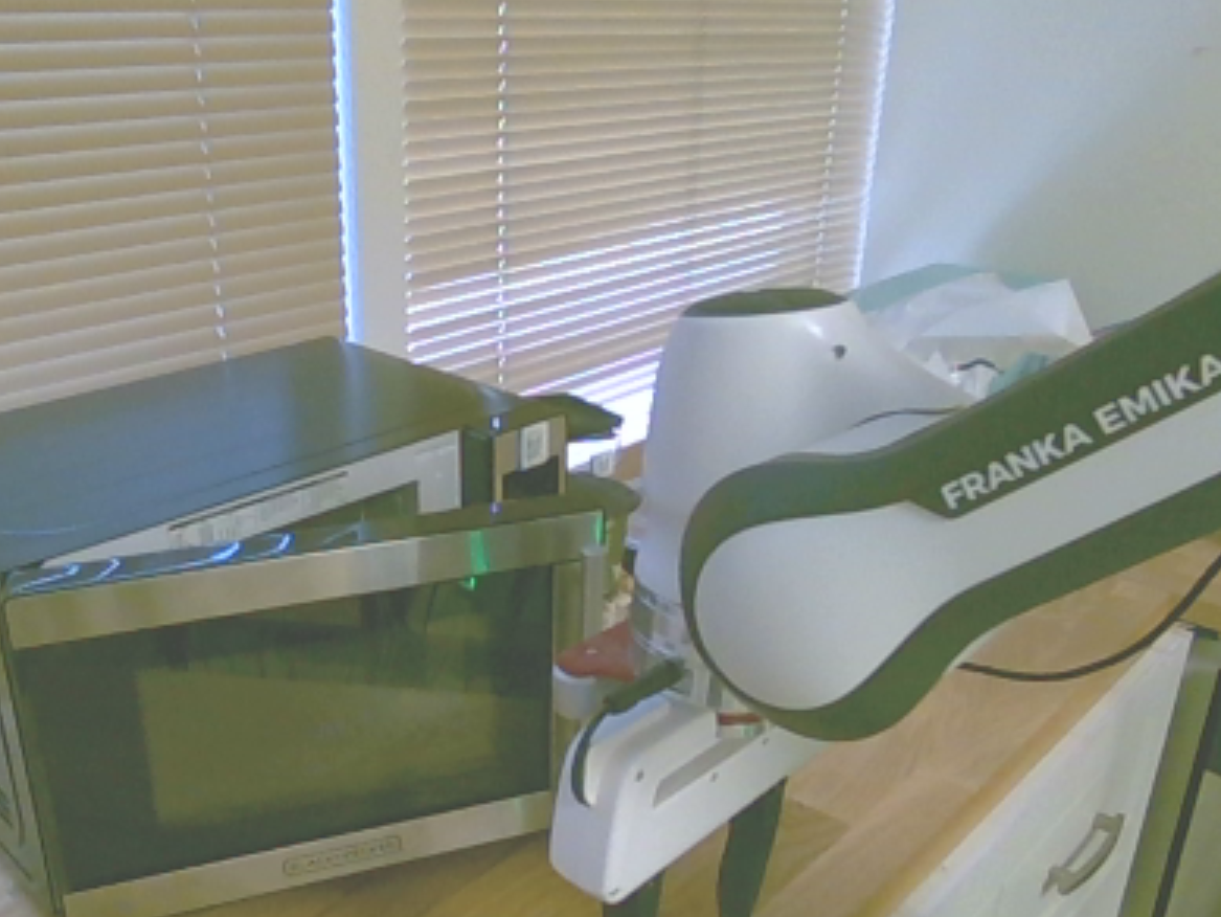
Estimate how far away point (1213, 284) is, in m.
0.335
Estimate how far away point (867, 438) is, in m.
0.449
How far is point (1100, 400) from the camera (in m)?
0.346
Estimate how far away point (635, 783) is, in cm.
52.9
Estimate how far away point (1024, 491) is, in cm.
36.1
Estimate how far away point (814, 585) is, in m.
0.398
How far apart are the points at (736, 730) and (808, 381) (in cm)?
16.5
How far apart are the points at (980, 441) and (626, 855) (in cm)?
25.3
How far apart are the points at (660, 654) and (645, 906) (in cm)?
12.1
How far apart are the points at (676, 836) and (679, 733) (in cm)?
5.6
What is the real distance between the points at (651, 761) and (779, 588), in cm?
15.2
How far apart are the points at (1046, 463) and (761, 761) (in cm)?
28.5
